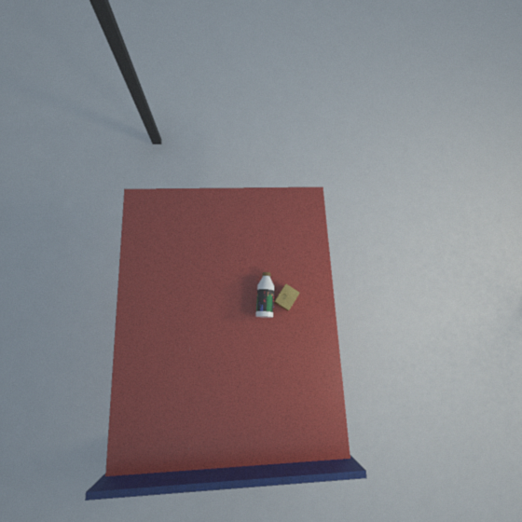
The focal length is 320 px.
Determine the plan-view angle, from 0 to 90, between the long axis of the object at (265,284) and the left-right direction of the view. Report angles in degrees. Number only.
87
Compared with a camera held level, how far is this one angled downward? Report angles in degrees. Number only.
75
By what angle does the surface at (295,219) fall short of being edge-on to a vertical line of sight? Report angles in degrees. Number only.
90
